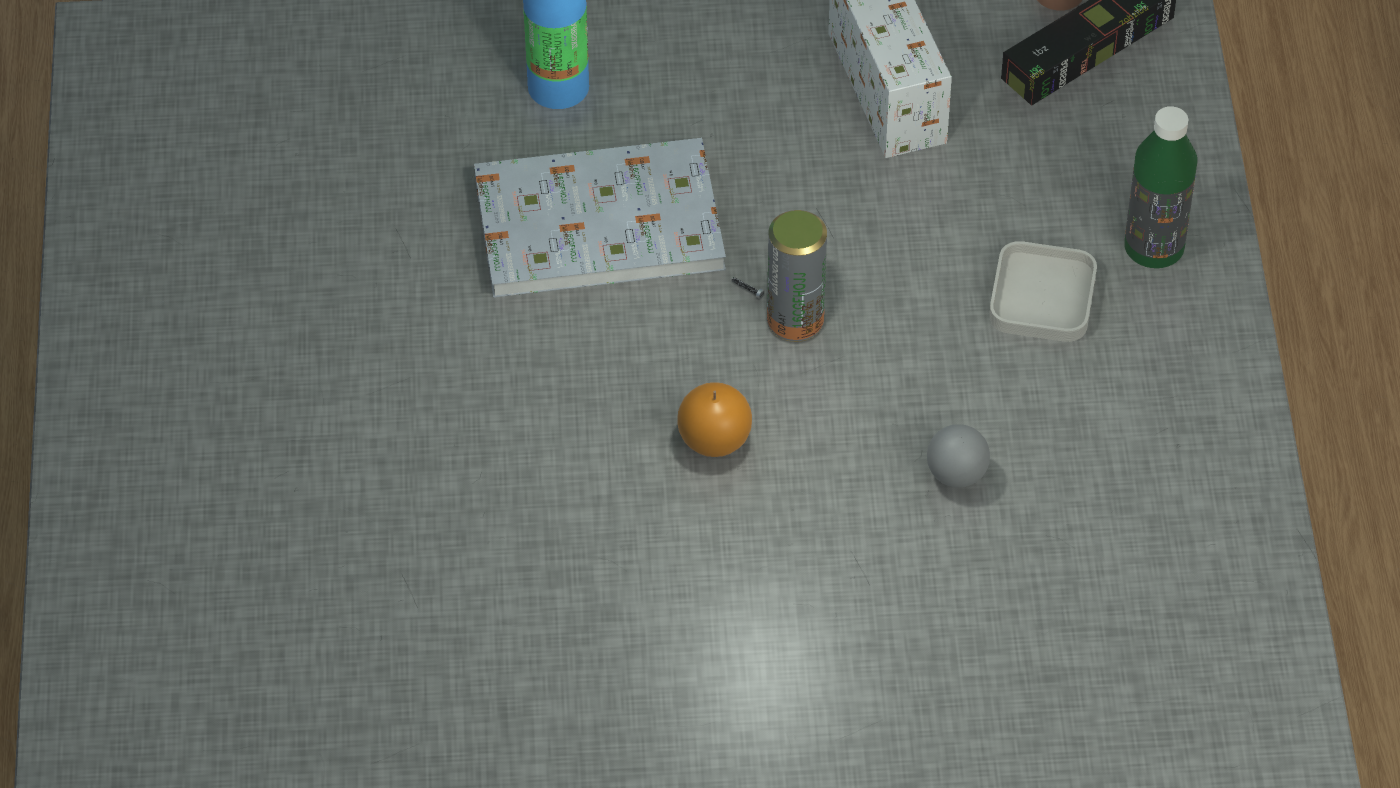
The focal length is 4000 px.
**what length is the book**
0.7 feet

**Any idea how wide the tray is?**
0.3 feet

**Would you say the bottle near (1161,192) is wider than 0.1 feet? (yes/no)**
Yes

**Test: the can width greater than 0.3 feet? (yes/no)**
No

